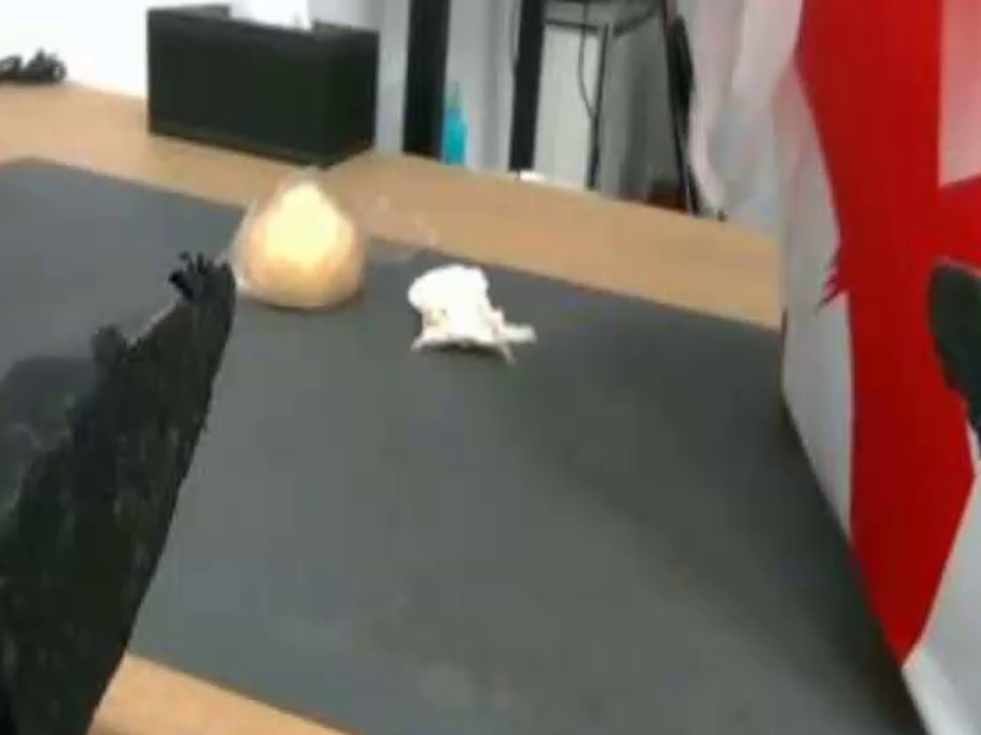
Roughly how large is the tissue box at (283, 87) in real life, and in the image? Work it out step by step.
True size ≈ 22.4 cm
Edges: (149, 65), (374, 103)
Size in the image = √((374 − 149)² + (103 − 65)²) = 228 px
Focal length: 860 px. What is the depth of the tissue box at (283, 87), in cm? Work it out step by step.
Depth = focal length × true size / size in the image = 860 × 22.4 / 228 = 84.5 cm
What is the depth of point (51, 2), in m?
1.02
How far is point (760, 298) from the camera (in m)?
0.68
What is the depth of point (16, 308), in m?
0.50
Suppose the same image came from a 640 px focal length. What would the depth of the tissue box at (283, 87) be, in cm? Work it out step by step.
Depth = focal length × true size / size in the image = 640 × 22.4 / 228 = 62.9 cm
